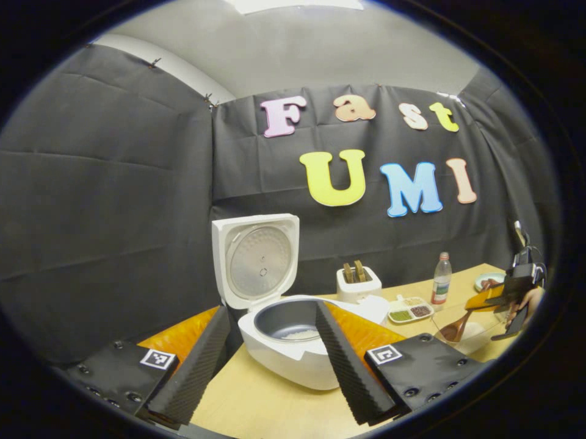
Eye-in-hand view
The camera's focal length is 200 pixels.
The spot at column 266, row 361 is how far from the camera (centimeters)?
Estimated at 33.0 cm.
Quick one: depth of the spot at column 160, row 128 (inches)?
Maybe 28.1 in.
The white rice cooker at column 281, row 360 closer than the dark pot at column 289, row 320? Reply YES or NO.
YES
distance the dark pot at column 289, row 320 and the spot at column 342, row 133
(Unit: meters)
That's roughly 1.078 m.
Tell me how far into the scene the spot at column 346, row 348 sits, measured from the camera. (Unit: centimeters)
Somewhere near 8.0 cm.
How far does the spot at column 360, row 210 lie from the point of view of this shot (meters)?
Maybe 0.981 m.
